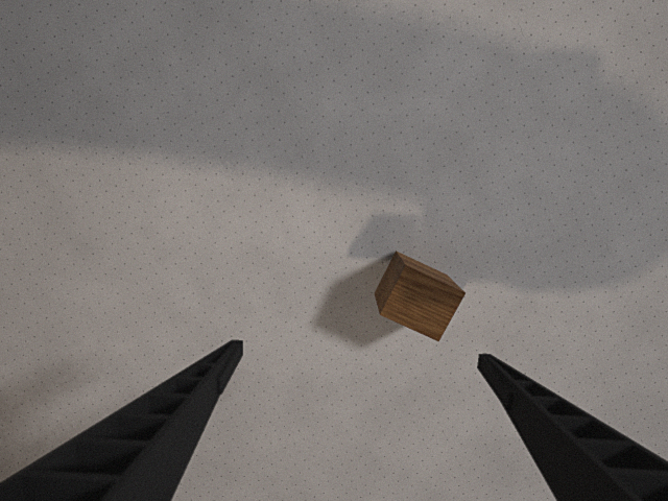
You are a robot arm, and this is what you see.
The camera is separated from point (477, 240) by twenty-eight centimetres.
The camera is separated from the block near (418, 296) by twenty-four centimetres.
The camera is separated from point (569, 387) by thirty centimetres.
The camera is separated from point (50, 145) by twenty-seven centimetres.
The camera is separated from point (520, 223) by twenty-eight centimetres.
The camera is separated from point (478, 153) by twenty-seven centimetres.
